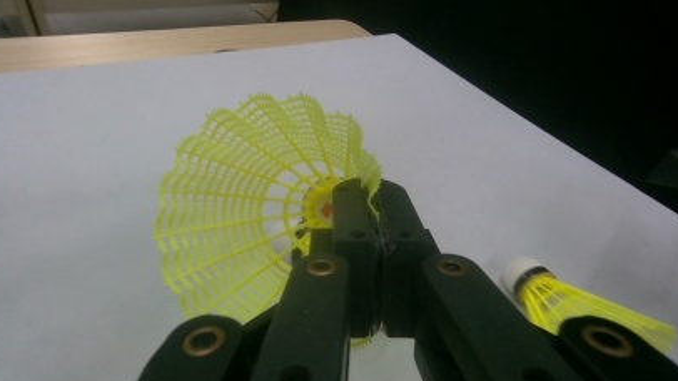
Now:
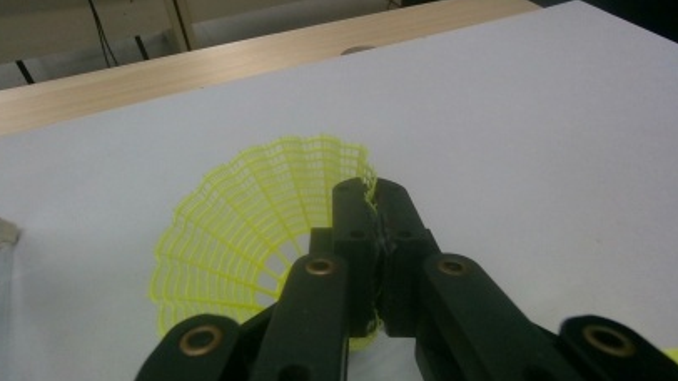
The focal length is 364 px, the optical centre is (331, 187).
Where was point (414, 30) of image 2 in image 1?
[276, 42]
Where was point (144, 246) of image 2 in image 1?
[37, 183]
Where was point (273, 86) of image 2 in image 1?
[152, 70]
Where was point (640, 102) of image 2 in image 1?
[422, 103]
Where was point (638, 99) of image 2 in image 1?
[421, 101]
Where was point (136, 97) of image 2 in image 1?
[5, 71]
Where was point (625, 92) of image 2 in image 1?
[414, 96]
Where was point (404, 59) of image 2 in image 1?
[265, 61]
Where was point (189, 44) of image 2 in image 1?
[40, 31]
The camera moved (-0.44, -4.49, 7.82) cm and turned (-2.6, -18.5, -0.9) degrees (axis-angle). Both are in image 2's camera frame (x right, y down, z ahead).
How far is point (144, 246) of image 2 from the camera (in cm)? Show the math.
Match in image 1: (37, 183)
Lens distortion: small
Without the rotation = (37, 183) rotated by (2.6, 18.5, 0.9) degrees = (195, 165)
Parallax in y = 165 − 246 = -81 px
Pixels from centre = 165 − 187 = -22 px
Depth = (focal length × move down − pixels from centre × move ahead) / parallax = (364 × (-4.49) − (-22) × 7.82) / (-81) = (-1634.36 − (-172.04)) / (-81) = -1462.32 / (-81) = 18.1 cm
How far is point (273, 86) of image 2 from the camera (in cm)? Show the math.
Match in image 1: (152, 70)
Lens distortion: small
Without the rotation = (152, 70) rotated by (2.6, 18.5, 0.9) degrees = (282, 62)
Parallax in y = 62 − 86 = -24 px
Pixels from centre = 62 − 187 = -125 px
Depth = (focal length × move down − pixels from centre × move ahead) / parallax = (364 × (-4.49) − (-125) × 7.82) / (-24) = (-1634.36 − (-977.5)) / (-24) = -656.86 / (-24) = 27.4 cm
